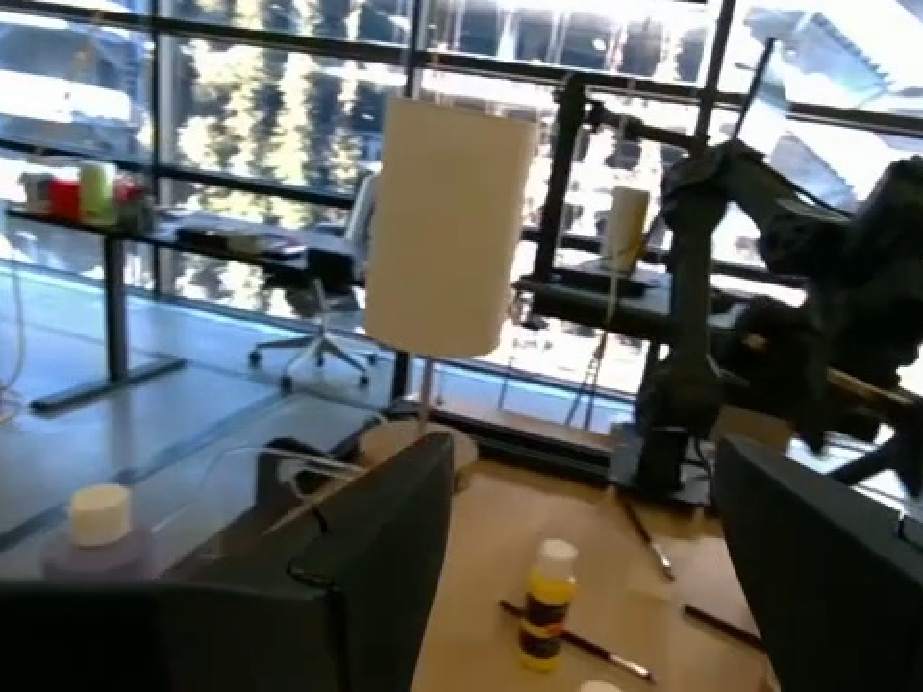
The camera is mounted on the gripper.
Question: For a person facing the camera, which one is on their left, the yellow bottle near (x=550, y=577) or the lilac bottle near (x=99, y=550)?
[A] the lilac bottle
[B] the yellow bottle
Answer: B

Question: Scanning the image like a line of English text, which would you come to first, the yellow bottle near (x=550, y=577) or the lilac bottle near (x=99, y=550)?
[A] the yellow bottle
[B] the lilac bottle
Answer: B

Question: Scanning the photo from its right edge to its left, does the centre come after or before the white cap near (x=99, y=512)?
[A] after
[B] before
Answer: B

